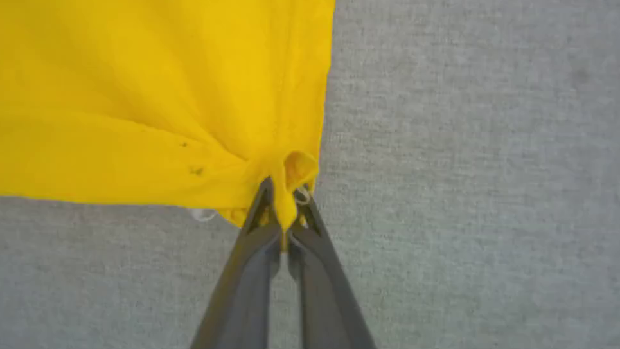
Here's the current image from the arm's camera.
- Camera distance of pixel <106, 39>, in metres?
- approximately 0.111 metres
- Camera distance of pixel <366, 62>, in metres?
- approximately 0.118 metres
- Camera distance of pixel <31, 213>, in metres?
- approximately 0.123 metres
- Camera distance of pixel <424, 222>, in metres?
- approximately 0.125 metres
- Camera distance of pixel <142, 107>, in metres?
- approximately 0.114 metres
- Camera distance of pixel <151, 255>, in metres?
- approximately 0.125 metres
